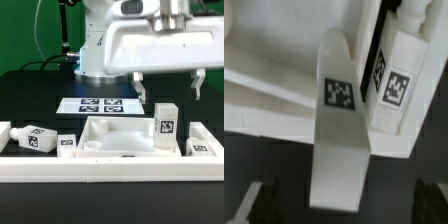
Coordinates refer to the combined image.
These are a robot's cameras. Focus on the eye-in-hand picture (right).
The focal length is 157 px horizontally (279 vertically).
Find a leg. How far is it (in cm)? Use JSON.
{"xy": [339, 110], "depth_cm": 9.8}
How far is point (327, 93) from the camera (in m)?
0.105
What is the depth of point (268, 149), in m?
0.215
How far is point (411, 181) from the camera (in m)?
0.251
